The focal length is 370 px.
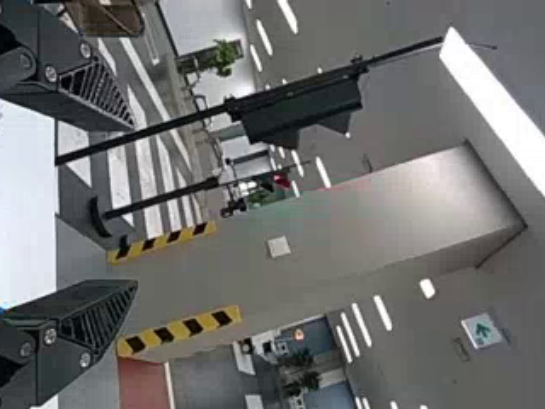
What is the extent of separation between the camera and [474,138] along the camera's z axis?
8.548 ft

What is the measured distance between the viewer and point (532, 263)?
2.40 m

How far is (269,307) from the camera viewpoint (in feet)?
7.54

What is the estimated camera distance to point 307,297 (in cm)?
238.8

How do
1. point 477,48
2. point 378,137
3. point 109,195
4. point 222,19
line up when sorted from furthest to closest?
point 222,19, point 378,137, point 109,195, point 477,48

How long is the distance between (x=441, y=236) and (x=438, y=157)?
60.9 cm

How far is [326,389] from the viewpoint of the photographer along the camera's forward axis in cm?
1077.4

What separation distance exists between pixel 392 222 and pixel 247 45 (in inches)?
289.70

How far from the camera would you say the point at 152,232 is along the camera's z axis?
3742 mm

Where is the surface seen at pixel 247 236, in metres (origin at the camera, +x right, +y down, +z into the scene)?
(-0.171, 0.214, 2.518)

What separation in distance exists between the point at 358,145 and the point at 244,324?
3219 mm

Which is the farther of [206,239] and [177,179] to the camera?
[177,179]

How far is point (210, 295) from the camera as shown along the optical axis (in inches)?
92.40

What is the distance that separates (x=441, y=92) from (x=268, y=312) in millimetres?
2078

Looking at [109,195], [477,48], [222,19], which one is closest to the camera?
[477,48]

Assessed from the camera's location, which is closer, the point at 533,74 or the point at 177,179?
the point at 533,74

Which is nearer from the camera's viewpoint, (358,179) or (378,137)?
(358,179)

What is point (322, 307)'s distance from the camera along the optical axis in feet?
9.01

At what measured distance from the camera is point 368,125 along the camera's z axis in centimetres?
446.3

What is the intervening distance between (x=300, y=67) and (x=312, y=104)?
481.9 centimetres

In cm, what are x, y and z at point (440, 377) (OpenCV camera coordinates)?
(206.6, 213.7, 461.0)

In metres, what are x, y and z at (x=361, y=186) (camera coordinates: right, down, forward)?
(0.622, -0.125, 2.608)

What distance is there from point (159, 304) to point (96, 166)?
1264mm
